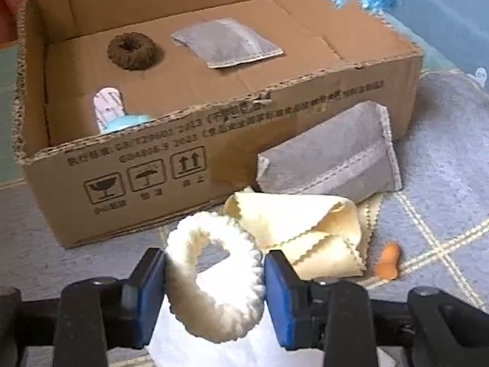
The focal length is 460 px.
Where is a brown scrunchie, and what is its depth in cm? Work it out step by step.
Position in the image: (130, 50)
Opposite edges: (106, 51), (162, 51)
Apparent size = 162 − 106 = 56 px
Actual size ≈ 4.8 cm
Distance from the camera = focal length × actual size / apparent size = 460 × 4.8 / 56 = 39.4 cm
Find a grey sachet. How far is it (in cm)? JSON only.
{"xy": [227, 43], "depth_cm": 37.3}
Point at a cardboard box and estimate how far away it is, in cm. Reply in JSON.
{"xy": [222, 137], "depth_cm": 25.4}
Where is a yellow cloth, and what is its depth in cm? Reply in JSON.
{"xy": [307, 230], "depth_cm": 24.0}
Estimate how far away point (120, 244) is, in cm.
27.3
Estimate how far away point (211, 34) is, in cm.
38.3
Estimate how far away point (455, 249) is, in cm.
25.8
